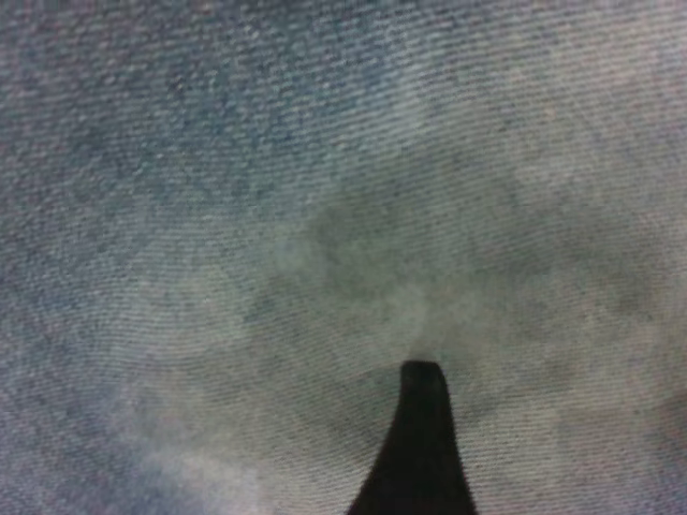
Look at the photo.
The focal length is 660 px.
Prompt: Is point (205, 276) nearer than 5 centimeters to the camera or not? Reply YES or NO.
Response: NO.

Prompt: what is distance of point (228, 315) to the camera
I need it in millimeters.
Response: It's roughly 118 millimeters from the lens.

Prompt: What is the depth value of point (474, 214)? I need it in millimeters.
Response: About 111 millimeters from the camera.

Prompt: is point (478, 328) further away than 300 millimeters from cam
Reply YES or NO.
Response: NO.

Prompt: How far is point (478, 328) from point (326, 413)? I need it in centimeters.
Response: Around 3.4 centimeters, point to point.

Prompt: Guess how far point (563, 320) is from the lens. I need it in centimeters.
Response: About 11.9 centimeters.

